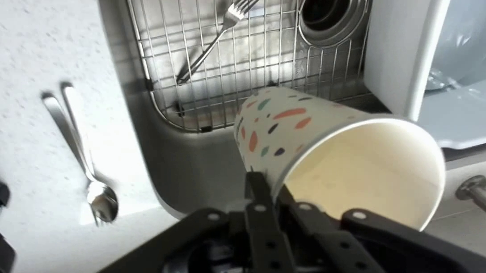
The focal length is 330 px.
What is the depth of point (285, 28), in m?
0.56
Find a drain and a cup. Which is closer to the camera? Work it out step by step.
Drain: pixel (331, 14), depth ≈ 58.7 cm
Cup: pixel (353, 158), depth ≈ 20.4 cm
Depths: 20.4 < 58.7
Answer: cup
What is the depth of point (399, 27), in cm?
47.1
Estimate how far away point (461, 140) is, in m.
0.52
